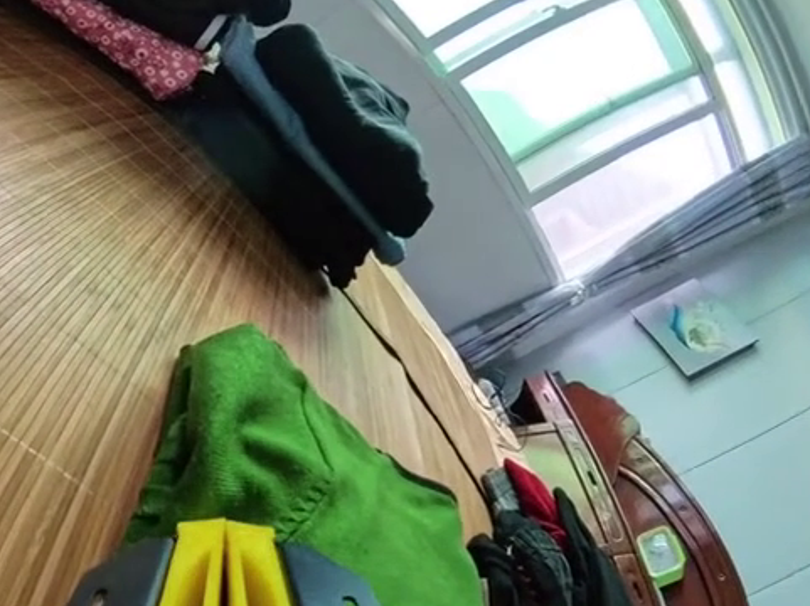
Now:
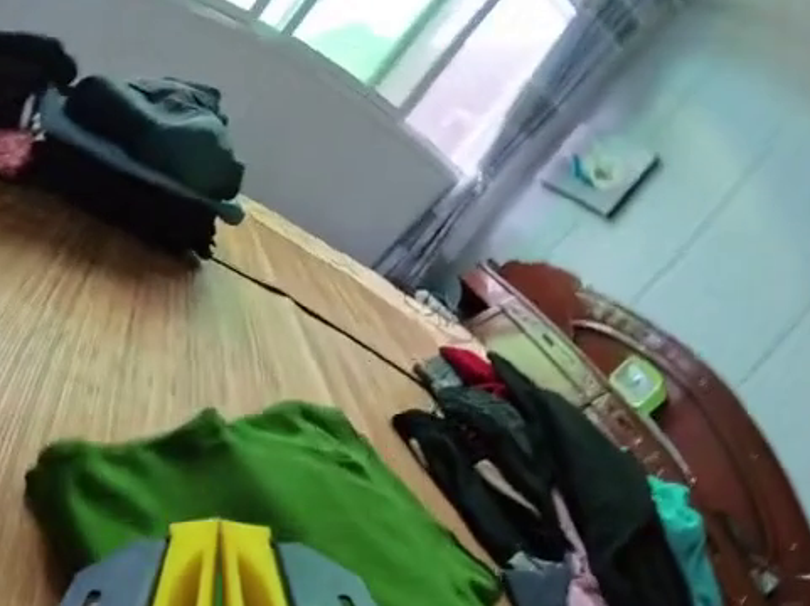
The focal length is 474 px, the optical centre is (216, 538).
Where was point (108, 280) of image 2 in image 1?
[246, 275]
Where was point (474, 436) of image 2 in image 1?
[529, 584]
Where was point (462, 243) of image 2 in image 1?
[535, 345]
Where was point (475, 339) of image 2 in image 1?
[521, 447]
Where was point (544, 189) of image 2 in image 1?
[635, 326]
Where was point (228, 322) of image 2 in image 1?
[352, 375]
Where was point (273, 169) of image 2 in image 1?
hidden
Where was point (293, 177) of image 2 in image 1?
hidden
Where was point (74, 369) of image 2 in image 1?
hidden
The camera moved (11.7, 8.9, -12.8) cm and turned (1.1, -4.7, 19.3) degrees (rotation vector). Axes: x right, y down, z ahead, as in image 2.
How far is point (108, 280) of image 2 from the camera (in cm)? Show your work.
In image 1: (246, 275)
Lens distortion: too large to triangulate
Depth ≈ 54.4 cm
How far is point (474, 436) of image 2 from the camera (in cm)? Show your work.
In image 1: (529, 584)
Lens distortion: too large to triangulate
Depth ≈ 80.7 cm
